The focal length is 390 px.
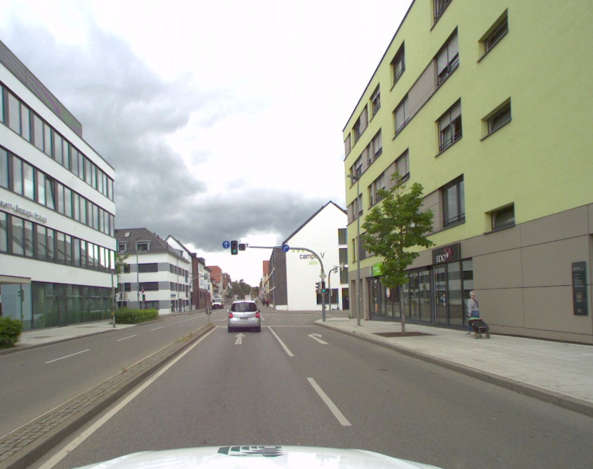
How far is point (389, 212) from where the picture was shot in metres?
16.1

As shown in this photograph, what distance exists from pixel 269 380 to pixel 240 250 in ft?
73.3

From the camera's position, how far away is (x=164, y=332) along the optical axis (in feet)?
64.9

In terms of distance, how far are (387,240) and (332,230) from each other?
146 feet

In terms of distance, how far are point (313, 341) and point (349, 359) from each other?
4439 millimetres

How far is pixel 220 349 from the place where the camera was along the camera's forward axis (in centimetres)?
1171

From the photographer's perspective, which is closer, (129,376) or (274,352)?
(129,376)

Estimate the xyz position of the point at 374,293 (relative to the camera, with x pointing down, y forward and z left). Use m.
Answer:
(4.14, 28.44, -5.50)

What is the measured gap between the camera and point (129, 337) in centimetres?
1684

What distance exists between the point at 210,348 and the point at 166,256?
47.4 m

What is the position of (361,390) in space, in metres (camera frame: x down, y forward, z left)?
(2.53, 6.35, -1.10)

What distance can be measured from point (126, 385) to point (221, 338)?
9.19m

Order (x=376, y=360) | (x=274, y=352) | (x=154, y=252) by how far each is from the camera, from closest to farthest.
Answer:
1. (x=376, y=360)
2. (x=274, y=352)
3. (x=154, y=252)

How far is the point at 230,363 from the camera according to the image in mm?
8919

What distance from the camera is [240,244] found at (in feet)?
95.4

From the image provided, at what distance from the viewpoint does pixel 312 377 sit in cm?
741

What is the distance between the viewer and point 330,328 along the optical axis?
2076 centimetres

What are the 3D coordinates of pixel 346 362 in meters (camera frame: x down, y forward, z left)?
(3.01, 9.28, -1.22)

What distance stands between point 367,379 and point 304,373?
129cm

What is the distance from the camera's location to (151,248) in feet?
185

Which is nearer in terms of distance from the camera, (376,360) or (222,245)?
(376,360)

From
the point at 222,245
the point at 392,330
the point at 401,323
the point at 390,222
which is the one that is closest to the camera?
the point at 390,222

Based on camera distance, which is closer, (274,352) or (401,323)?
(274,352)
